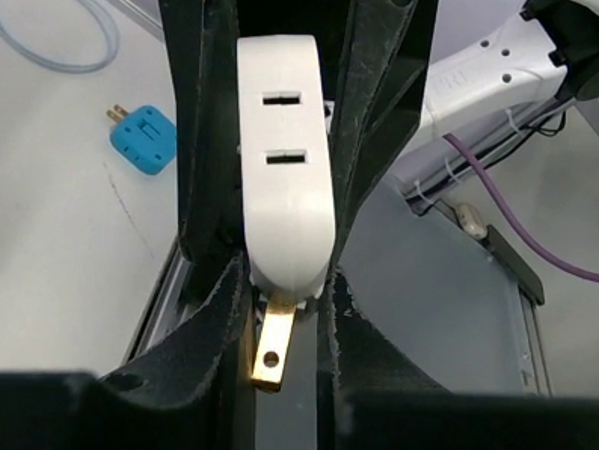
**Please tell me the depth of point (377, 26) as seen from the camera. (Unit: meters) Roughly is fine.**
Around 0.15 meters.

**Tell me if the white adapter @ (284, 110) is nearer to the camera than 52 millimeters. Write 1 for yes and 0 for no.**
0

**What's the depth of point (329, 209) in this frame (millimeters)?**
Around 106 millimeters.

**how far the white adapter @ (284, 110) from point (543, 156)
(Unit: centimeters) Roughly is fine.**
Around 89 centimeters.

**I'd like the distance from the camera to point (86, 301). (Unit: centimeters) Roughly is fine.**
Around 44 centimeters.

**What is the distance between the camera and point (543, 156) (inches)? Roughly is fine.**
Around 36 inches.

